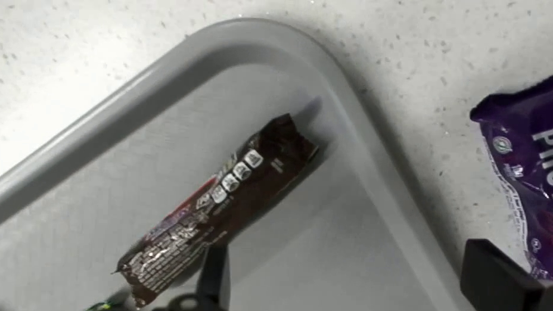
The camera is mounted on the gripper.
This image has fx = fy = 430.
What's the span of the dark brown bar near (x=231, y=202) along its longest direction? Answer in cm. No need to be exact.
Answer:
13 cm
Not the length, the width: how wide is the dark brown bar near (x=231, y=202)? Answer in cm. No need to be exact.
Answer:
3 cm
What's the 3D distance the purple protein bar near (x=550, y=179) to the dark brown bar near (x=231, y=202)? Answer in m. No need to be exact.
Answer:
0.15 m
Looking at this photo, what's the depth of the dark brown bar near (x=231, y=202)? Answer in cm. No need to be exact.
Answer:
22 cm
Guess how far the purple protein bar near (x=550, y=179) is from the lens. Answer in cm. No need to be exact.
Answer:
21 cm
